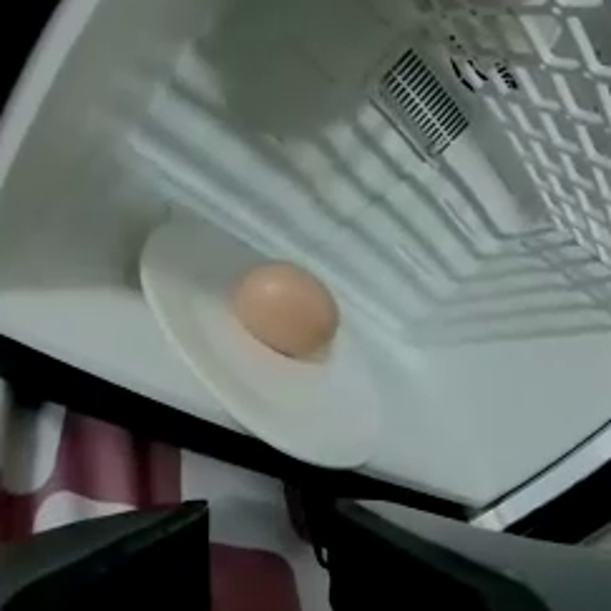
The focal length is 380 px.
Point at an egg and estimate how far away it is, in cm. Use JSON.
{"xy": [285, 308], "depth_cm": 16.6}
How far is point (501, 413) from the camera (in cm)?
29.4
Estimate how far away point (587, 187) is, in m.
0.203
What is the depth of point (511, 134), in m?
0.240
